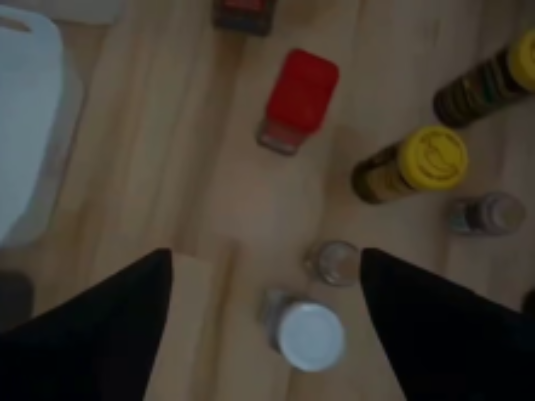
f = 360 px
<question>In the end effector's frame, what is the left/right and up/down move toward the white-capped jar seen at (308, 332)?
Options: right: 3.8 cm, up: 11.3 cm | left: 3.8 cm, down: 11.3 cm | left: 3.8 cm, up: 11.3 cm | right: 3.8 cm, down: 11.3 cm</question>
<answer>right: 3.8 cm, down: 11.3 cm</answer>
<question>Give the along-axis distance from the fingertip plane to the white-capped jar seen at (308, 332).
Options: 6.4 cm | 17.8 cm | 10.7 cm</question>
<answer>10.7 cm</answer>
